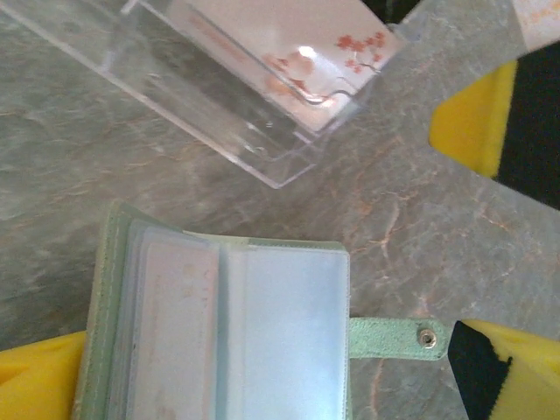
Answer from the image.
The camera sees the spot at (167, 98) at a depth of 6.4 inches.
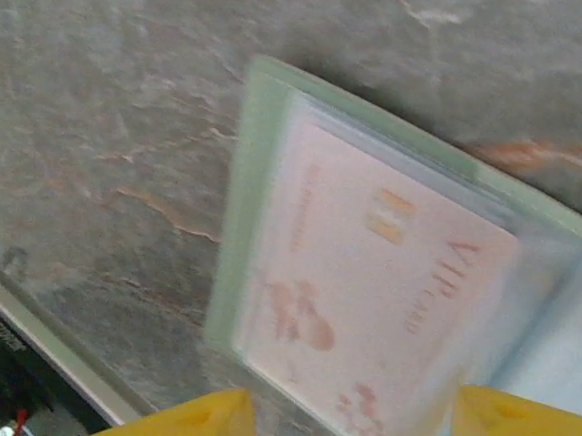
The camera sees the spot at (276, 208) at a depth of 5.4 inches.
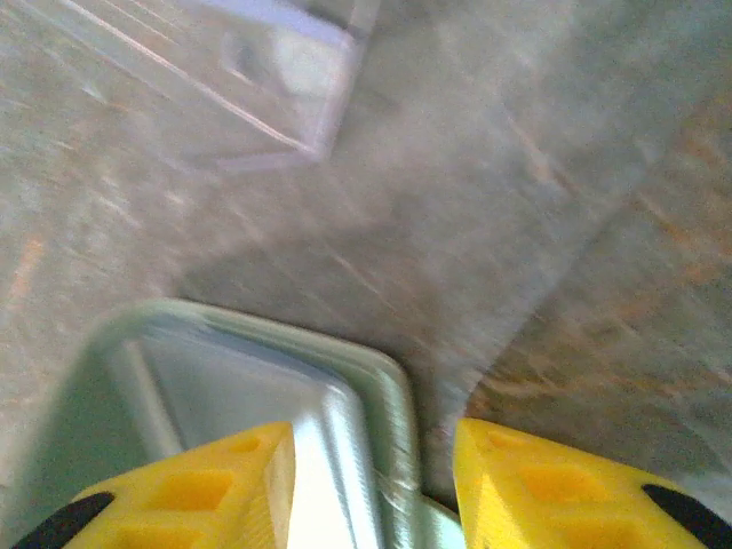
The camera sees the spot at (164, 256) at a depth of 4.7 inches.
